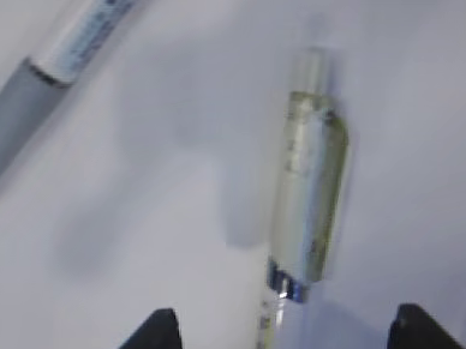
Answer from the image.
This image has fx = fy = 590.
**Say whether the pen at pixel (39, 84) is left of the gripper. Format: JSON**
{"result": true}

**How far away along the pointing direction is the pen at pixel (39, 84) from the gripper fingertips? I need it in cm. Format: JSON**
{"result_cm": 5}

